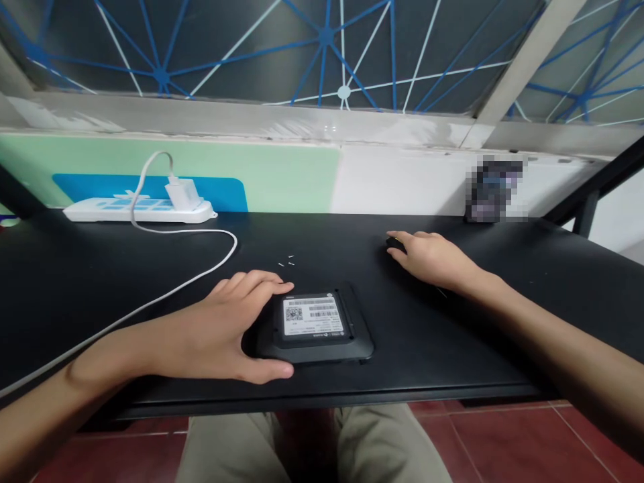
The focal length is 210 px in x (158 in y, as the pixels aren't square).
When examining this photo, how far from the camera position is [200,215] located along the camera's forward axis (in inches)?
15.13

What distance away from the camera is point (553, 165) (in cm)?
44.9

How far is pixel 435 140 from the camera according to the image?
1.475 feet

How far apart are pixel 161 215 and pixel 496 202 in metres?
0.641

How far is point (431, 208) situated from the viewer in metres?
0.501

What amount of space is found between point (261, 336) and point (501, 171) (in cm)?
56.5

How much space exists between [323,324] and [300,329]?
0.076ft

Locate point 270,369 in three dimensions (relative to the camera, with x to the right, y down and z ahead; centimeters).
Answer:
(-4.1, 13.4, 16.6)

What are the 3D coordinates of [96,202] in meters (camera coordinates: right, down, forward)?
(-0.426, -0.097, 0.370)

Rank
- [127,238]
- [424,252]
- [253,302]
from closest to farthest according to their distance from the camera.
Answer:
1. [253,302]
2. [424,252]
3. [127,238]

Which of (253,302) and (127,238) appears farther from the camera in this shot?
(127,238)

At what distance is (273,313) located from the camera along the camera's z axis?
218mm

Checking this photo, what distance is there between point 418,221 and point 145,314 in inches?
20.85

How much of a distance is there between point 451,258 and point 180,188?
42.9 centimetres

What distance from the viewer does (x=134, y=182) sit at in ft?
1.279

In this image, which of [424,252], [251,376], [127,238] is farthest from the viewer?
[127,238]

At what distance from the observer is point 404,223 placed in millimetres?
502

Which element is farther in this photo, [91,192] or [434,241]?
[91,192]

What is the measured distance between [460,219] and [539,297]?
0.266 meters

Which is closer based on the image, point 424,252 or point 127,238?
point 424,252

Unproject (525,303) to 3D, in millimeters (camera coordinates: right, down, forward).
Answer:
(197, 81, 225)

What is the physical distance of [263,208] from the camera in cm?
46.3

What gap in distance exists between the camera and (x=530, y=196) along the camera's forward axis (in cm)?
45.0
